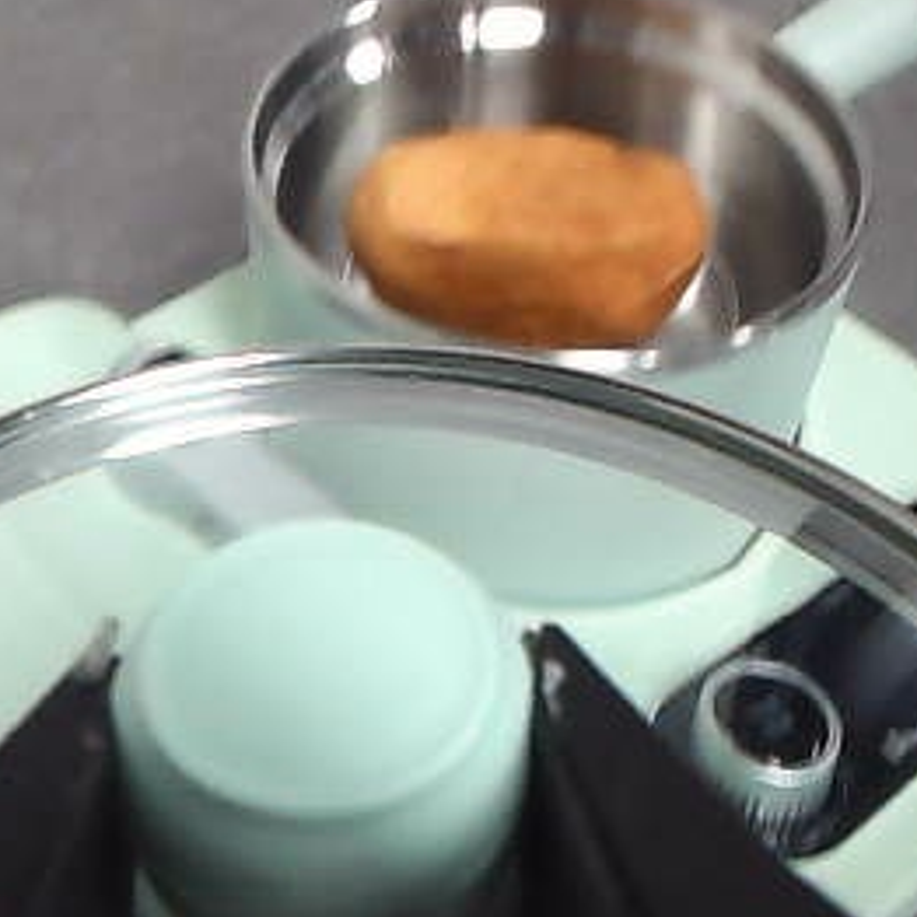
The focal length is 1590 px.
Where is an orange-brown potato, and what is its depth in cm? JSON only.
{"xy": [519, 236], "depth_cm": 39.3}
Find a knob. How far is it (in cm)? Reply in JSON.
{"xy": [768, 726], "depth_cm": 35.6}
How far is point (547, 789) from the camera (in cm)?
9.8
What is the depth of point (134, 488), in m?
0.395
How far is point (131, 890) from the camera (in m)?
0.102
